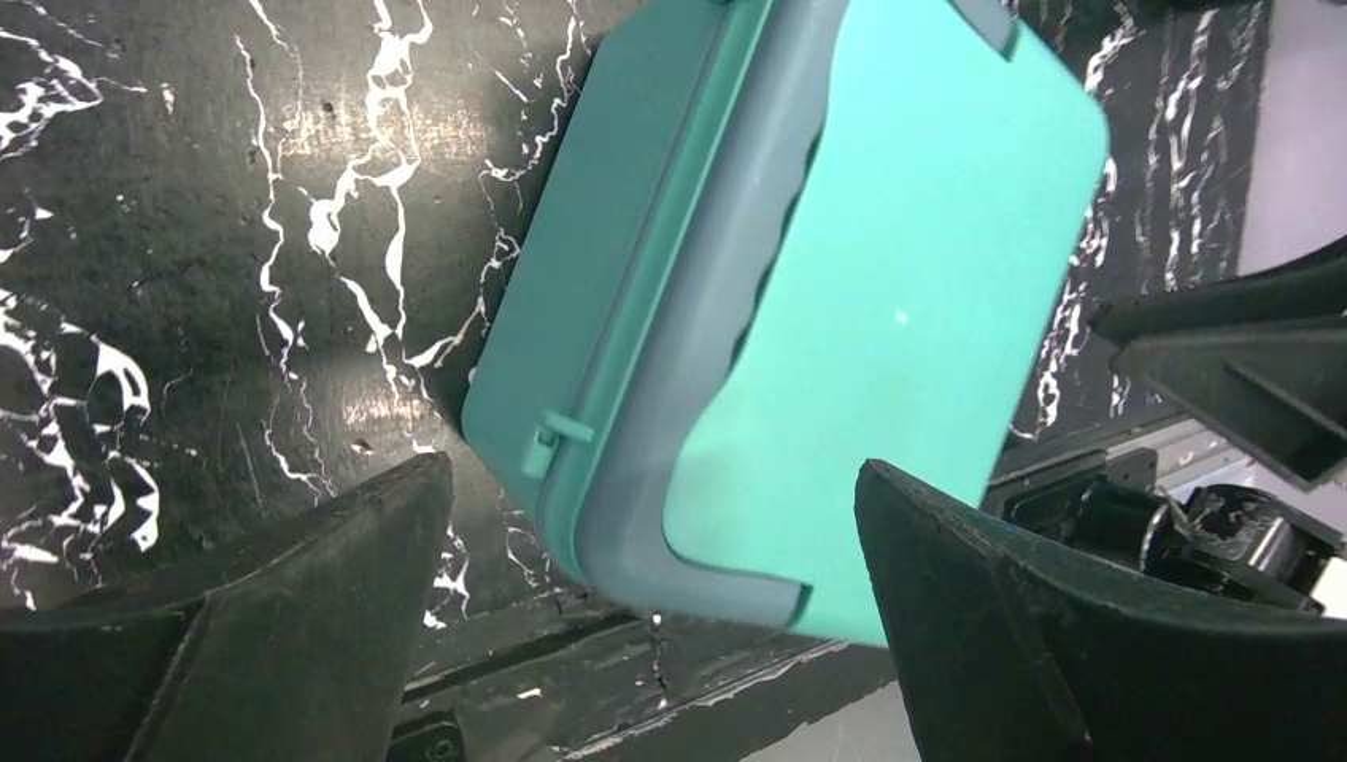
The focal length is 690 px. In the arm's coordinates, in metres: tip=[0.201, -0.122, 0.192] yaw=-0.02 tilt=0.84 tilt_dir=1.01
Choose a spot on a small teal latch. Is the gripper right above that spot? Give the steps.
Small teal latch: pixel (558, 427)
Where the gripper would land: (587, 435)
Offset right in the picture ≈ -0.004 m
Offset up in the picture ≈ 0.000 m
Picture right, in the arm's axes = (cos(yaw), sin(yaw)) = (cos(-0.02), sin(-0.02)) = (1.000, -0.020)
Picture up, in the arm's axes = (-sin(yaw), cos(yaw)) = (0.020, 1.000)
Move = offset right * picture right + offset up * picture up = -0.004 * (1.000, -0.020) + 0.000 * (0.020, 1.000) = (-0.004, 0.000) m
Target = tip + move = (0.201, -0.122) + (-0.004, 0.000) = (0.197, -0.122) m
Length of the move = sqrt((-0.004)^2 + 0.000^2) = 0.004 m
Lined up (within 0.02 m)? 0.004 < 0.02, so yes
